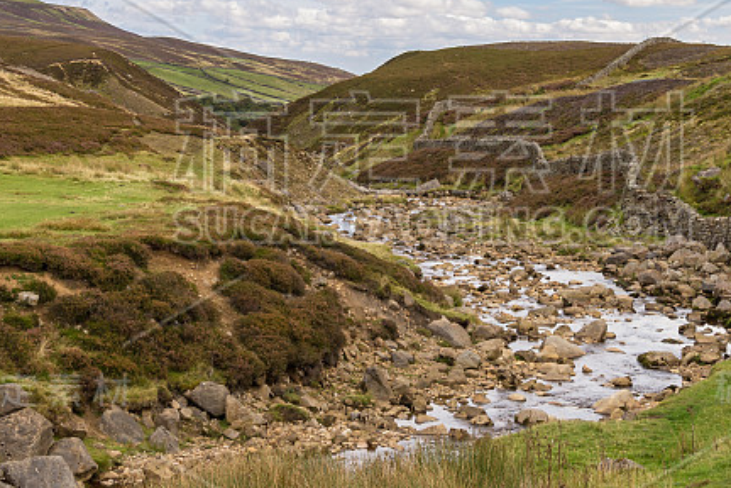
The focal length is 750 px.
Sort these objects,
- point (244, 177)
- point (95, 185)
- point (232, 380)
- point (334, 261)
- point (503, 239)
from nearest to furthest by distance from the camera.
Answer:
point (232, 380) → point (334, 261) → point (95, 185) → point (503, 239) → point (244, 177)

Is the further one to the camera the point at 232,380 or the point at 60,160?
the point at 60,160

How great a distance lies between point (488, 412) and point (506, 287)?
46.8ft

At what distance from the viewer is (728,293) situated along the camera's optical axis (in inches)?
979

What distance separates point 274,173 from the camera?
60.4 m

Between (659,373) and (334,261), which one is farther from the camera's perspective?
(334,261)

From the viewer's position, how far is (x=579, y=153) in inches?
2278

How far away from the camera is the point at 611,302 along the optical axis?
27325 millimetres

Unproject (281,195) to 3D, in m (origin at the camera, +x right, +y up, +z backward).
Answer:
(-5.55, 3.34, -50.84)

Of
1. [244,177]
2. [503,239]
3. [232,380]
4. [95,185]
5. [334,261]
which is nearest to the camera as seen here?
[232,380]

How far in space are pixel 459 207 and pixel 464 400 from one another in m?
38.7

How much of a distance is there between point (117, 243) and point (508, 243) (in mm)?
25361

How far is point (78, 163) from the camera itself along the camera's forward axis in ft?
132

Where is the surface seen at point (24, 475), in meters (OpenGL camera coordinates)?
(-5.42, -3.65, -12.93)

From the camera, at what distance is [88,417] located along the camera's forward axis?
51.2 feet

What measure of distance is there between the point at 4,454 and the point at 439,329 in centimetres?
1298

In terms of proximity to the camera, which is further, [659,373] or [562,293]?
[562,293]

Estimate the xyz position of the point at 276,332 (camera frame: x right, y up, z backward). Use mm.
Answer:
(-2220, -2215, -19655)

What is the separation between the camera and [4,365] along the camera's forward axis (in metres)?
15.8

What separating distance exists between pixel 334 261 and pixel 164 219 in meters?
5.94

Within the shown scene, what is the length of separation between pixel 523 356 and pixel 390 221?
28.4 m

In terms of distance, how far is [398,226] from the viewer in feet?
155

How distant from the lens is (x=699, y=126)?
4942 cm
